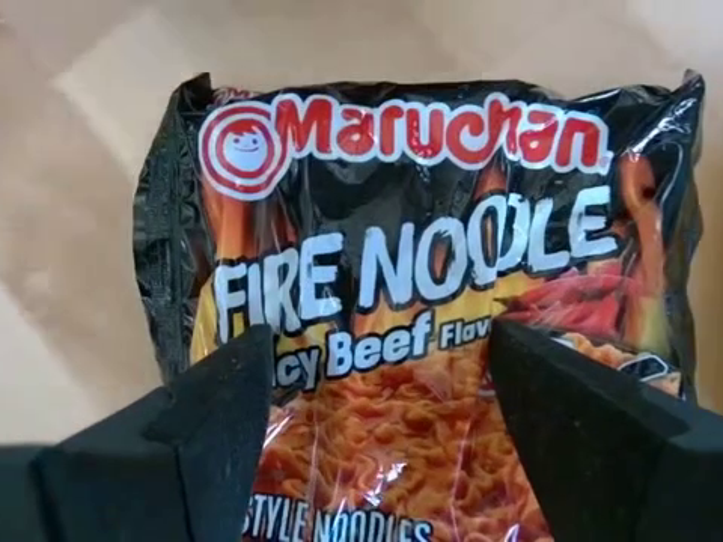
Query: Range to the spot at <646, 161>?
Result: Estimated at 4.2 inches.
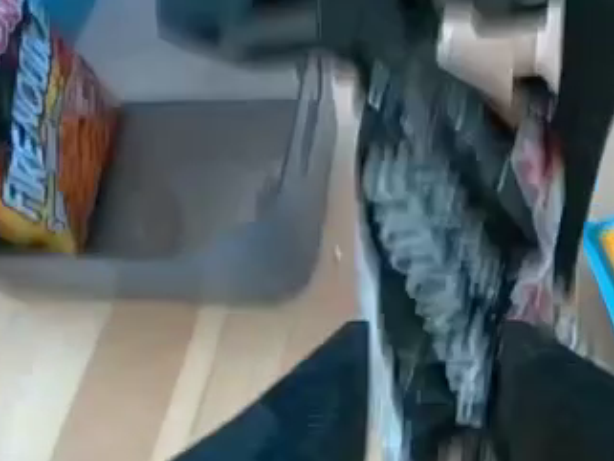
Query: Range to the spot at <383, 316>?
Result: Estimated at 5.5 inches.
